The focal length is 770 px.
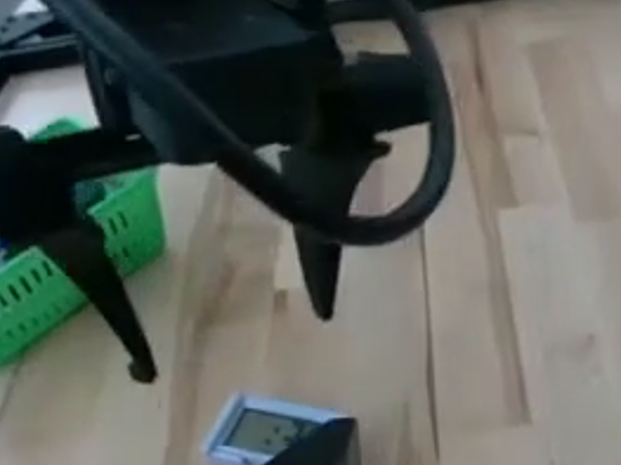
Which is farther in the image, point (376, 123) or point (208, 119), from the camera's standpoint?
point (376, 123)

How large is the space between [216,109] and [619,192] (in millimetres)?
295

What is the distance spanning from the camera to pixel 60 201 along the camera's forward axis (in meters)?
0.27

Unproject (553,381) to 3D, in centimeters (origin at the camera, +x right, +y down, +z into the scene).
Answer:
(11.4, 7.0, 34.4)

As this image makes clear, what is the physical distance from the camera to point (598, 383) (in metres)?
0.34

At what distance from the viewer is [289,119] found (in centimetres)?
23.6

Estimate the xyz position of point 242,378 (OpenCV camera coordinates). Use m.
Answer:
(-0.034, 0.075, 0.396)

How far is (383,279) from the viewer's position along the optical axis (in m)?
0.43

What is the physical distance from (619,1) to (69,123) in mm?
425

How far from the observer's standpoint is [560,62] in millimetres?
556

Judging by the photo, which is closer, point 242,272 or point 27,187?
point 27,187

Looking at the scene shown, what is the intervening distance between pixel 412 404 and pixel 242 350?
103mm

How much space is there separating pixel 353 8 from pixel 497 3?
123mm

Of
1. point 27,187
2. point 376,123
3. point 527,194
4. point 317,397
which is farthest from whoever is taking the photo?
point 527,194

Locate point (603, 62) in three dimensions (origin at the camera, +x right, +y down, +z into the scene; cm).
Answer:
(21.3, -12.4, 54.3)

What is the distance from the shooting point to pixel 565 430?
0.32m

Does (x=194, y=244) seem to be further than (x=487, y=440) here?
Yes

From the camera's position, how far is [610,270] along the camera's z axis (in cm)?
38.8

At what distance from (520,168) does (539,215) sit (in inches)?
1.90

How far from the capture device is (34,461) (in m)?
0.39

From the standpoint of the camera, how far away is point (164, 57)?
218mm

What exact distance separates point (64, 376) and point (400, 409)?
0.19 m

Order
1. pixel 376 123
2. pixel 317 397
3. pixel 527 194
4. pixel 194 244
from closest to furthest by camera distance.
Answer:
pixel 376 123 < pixel 317 397 < pixel 527 194 < pixel 194 244
